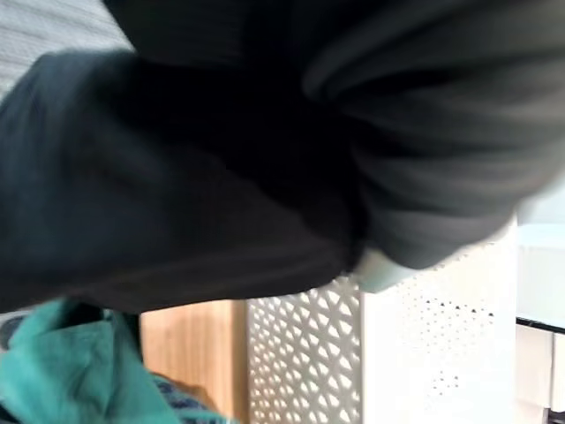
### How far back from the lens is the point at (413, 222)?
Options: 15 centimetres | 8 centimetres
8 centimetres

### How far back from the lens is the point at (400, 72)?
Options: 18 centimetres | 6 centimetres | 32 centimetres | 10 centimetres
6 centimetres

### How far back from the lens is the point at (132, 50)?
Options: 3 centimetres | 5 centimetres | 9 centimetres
9 centimetres

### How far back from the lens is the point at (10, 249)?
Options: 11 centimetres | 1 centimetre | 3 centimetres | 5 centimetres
11 centimetres

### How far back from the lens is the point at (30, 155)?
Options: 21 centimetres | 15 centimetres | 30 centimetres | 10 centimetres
10 centimetres

